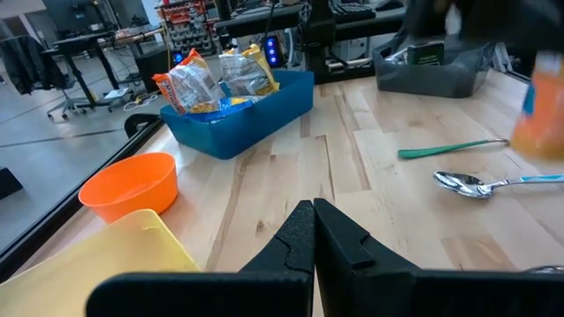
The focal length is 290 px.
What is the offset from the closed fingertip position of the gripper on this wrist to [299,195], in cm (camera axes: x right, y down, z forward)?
(0.8, 2.2, 23.7)

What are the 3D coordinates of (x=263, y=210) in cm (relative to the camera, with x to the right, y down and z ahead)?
(-2.4, 5.8, 33.2)

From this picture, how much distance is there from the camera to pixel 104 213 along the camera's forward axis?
0.329 meters

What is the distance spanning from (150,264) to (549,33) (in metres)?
0.362

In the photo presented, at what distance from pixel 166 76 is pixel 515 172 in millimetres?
525

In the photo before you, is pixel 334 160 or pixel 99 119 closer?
pixel 334 160

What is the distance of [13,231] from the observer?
6.329 ft

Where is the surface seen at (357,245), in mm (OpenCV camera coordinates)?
(17, 20, 68)

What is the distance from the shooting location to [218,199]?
36.7cm

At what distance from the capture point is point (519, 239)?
24.0cm

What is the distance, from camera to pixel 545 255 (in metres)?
0.224

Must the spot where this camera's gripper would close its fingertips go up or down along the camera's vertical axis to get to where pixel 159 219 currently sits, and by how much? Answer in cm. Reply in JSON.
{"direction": "down", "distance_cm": 3.1}

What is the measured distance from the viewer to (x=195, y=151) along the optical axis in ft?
1.643

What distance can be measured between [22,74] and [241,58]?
14.411 feet

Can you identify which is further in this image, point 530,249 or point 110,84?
point 110,84

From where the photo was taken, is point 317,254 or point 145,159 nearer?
point 317,254

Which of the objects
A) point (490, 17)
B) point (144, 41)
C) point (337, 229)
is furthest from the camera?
point (144, 41)

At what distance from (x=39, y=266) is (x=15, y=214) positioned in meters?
2.644

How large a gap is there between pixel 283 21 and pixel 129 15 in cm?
449.3

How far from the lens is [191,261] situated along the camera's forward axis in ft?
0.662

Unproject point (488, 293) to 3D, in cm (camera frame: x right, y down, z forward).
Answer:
(2.5, 1.6, 3.5)

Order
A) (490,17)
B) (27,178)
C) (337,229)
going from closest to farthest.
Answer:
(337,229), (490,17), (27,178)

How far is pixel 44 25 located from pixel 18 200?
9.502 ft

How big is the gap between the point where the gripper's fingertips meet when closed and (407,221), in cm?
20.8

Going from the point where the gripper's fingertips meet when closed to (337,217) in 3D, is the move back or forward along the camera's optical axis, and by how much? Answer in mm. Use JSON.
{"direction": "back", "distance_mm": 23}

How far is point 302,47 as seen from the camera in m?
0.667

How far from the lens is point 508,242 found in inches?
9.42
